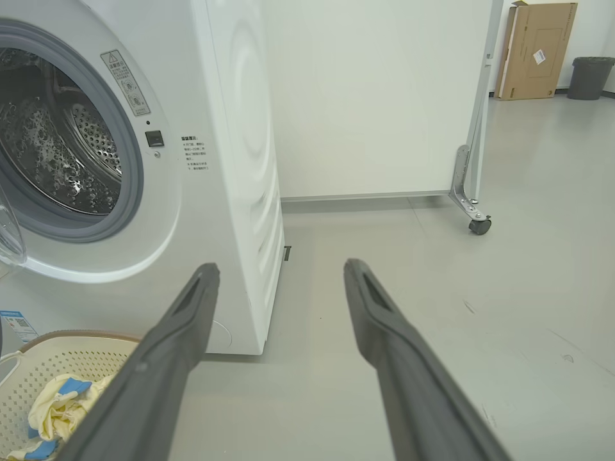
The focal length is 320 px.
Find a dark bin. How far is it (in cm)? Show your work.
Pixel: (592, 68)
Endpoints: (572, 74), (606, 80)
Span in the image = √((606 − 572)² + (80 − 74)²) = 35 px
Actual span ≈ 24.5 cm
Depth = focal length × actual span / span in the image = 320 × 24.5 / 35 = 224.0 cm
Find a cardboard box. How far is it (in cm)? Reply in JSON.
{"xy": [541, 23], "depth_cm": 223.8}
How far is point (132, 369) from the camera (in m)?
0.071
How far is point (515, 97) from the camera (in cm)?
249.0
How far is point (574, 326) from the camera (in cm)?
63.8
